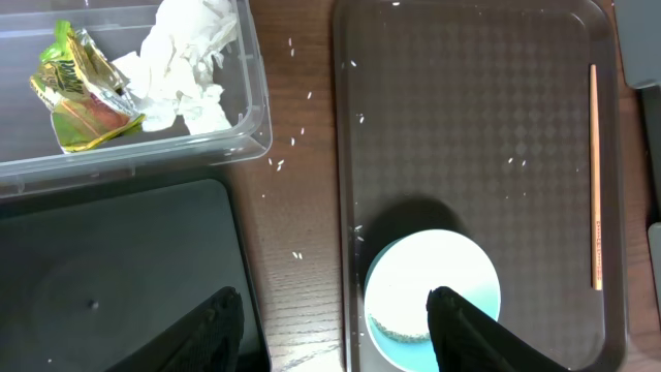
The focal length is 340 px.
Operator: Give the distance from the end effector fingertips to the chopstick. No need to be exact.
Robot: Roughly 39 centimetres.
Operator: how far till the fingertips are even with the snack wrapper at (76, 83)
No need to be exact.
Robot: Roughly 19 centimetres.
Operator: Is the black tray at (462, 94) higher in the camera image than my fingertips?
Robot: Yes.
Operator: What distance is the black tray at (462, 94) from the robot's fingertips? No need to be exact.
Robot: Roughly 30 centimetres.
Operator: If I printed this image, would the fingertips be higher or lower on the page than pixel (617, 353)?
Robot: Higher.
